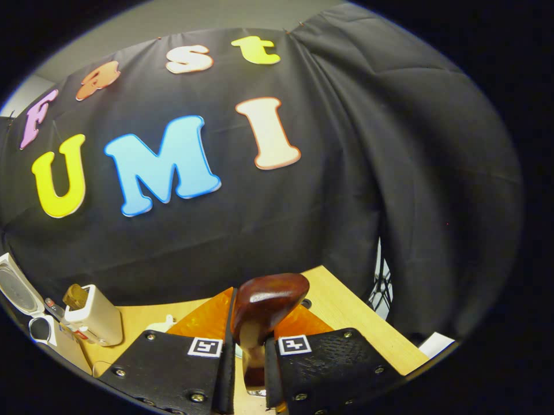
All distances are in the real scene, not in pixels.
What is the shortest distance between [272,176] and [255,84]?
0.42m

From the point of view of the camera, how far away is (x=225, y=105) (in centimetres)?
53.0

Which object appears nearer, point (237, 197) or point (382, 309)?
point (237, 197)

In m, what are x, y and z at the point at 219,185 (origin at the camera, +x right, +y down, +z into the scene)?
(-0.178, -0.080, 0.558)

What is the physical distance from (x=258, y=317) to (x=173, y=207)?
1.789 ft

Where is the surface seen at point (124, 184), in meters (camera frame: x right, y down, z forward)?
(-0.471, -0.087, 0.436)

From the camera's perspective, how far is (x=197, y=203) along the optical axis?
53.9 centimetres

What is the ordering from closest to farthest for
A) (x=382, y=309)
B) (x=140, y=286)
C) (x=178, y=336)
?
(x=178, y=336)
(x=140, y=286)
(x=382, y=309)

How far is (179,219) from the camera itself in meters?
0.52

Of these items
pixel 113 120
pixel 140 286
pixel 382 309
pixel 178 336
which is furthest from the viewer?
pixel 382 309

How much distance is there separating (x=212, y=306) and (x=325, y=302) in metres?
0.43

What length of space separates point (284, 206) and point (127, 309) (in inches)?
28.68

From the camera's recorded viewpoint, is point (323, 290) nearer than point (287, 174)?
Yes

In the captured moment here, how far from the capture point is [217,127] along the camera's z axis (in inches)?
20.94

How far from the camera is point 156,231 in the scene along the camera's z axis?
496 millimetres

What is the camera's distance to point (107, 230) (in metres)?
0.42

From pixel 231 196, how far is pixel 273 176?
158mm

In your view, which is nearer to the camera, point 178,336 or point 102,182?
point 178,336

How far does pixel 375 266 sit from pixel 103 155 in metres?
1.19

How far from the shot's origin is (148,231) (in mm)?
485

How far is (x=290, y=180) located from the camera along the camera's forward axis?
635 millimetres

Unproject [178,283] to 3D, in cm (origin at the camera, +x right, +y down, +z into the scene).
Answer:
(-34.1, 31.3, 54.3)

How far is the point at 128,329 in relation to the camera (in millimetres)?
305
